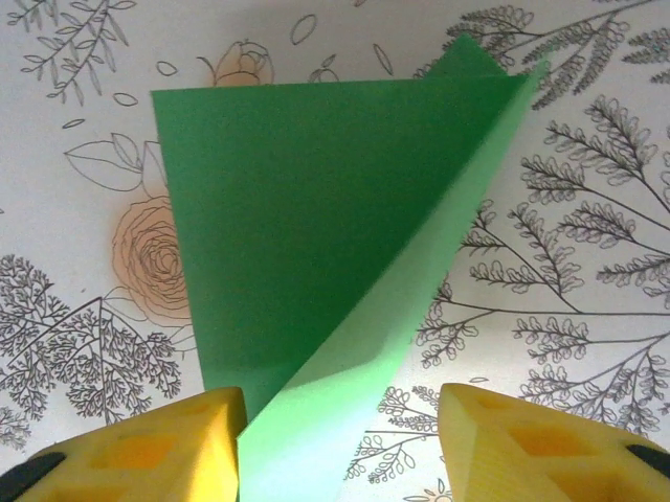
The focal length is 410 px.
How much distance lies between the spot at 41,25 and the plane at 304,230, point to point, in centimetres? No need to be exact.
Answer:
Roughly 10 centimetres in a straight line.
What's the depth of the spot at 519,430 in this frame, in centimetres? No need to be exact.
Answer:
Close to 7 centimetres.
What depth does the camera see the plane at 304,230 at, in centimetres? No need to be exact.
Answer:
Depth: 10 centimetres.
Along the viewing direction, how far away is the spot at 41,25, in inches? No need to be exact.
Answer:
Around 5 inches.
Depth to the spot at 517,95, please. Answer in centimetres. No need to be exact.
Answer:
10 centimetres from the camera.
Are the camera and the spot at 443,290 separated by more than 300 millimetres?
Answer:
no
